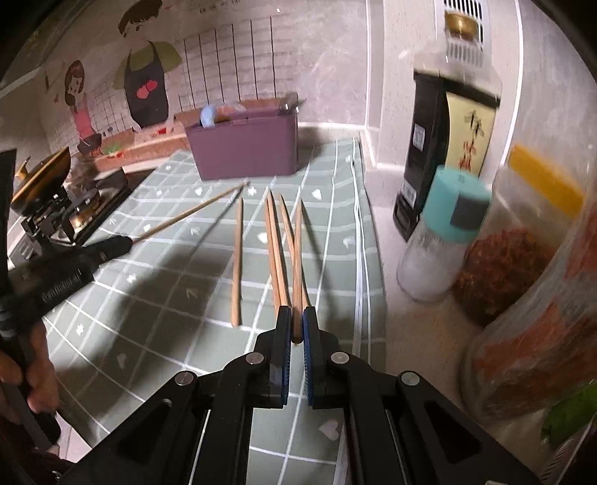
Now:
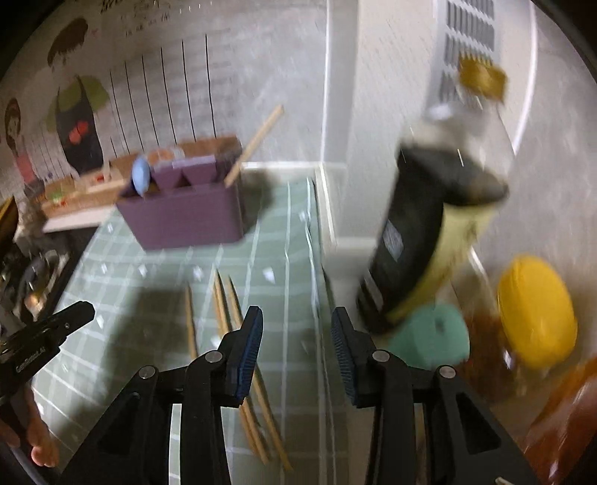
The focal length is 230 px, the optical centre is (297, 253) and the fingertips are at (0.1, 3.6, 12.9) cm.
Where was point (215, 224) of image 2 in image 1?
[272, 154]
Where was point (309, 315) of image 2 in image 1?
[351, 219]
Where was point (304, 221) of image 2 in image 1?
[349, 161]
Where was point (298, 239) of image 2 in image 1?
[343, 173]
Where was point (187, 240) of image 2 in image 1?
[244, 172]
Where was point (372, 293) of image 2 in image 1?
[406, 196]
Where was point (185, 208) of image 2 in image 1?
[246, 136]
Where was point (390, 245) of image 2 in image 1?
[416, 140]
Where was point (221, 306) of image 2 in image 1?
[271, 212]
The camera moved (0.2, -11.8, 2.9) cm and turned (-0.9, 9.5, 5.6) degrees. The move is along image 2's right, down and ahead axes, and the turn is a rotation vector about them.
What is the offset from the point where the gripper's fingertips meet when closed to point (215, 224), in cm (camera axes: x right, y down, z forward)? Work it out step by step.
Match in image 1: (272, 154)
Lens distortion: too large to triangulate
Depth by eye ≈ 30.2 cm
Right of the camera ≈ -11.4 cm
Down from the camera ≈ -3.9 cm
Offset = (right, down, depth) - fingertips = (-11.4, -3.9, 30.2) - (0.1, 3.6, 12.9) = (-11.5, -7.5, 17.3) cm
Would the fingertips close on that exact spot? no
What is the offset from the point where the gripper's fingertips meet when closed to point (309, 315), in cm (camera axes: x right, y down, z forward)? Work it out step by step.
Match in image 1: (351, 219)
Lens distortion: small
With the camera's turn undone = (351, 219) rotated by (0.9, -9.5, -5.6) degrees = (308, 213)
Shift in y = 213 - 315 = -102 px
Pixels from centre = 213 - 253 = -40 px
Depth = (focal length × move down - pixels from centre × move ahead) / shift = (230 × (-11.8) - (-40) × 2.9) / (-102) = (-2714 - (-116)) / (-102) = -2598 / (-102) = 25.5 cm
Right of the camera ≈ 1.3 cm
Down from the camera ≈ 7.0 cm
Offset = (right, down, depth) - fingertips = (1.3, 7.0, 25.5) - (0.1, 3.6, 12.9) = (1.2, 3.4, 12.6) cm
Would the fingertips close on that exact spot? no
